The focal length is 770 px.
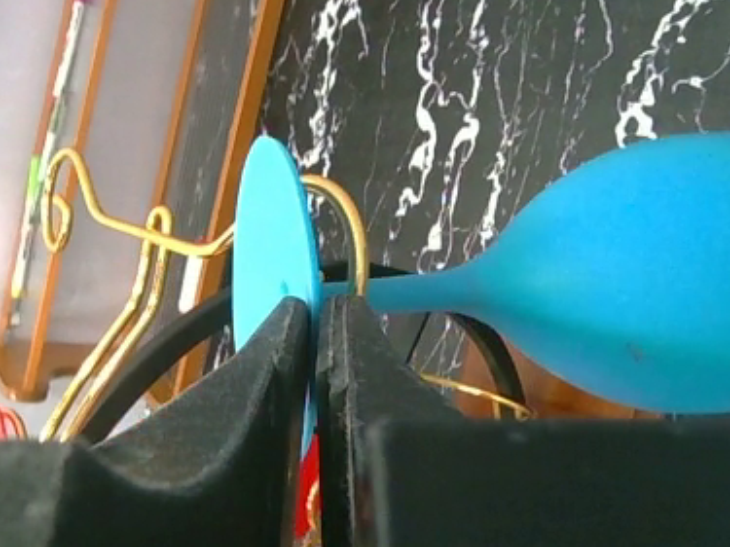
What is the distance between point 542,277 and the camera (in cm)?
18.1

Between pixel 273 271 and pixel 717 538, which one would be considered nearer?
pixel 717 538

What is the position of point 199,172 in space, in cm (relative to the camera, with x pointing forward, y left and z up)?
(81.1, 17.6, 10.8)

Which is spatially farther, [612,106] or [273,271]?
[612,106]

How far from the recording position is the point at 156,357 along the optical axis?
0.881 feet

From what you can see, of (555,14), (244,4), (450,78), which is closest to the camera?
(555,14)

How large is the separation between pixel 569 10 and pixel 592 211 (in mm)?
308

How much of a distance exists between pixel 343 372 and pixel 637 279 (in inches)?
3.83

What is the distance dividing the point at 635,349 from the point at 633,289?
1.4cm

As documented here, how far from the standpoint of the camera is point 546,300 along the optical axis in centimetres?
18.0

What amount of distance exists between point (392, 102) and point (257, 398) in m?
0.501

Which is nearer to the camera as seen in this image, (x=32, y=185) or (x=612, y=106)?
(x=612, y=106)

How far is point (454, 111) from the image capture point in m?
0.517

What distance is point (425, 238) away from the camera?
532 mm

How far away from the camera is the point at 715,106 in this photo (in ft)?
1.228

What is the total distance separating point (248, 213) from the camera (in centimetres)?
18.9

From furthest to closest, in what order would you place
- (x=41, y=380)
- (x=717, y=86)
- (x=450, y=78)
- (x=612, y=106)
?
(x=41, y=380)
(x=450, y=78)
(x=612, y=106)
(x=717, y=86)

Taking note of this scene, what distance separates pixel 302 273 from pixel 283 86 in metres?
0.575

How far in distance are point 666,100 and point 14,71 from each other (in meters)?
0.636

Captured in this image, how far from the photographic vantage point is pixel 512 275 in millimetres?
184

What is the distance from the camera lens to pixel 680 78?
0.389 metres

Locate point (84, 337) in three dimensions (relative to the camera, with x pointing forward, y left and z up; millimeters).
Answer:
(857, 313, -71)

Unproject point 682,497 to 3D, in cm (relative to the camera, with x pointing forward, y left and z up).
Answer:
(3.3, -1.3, -0.9)
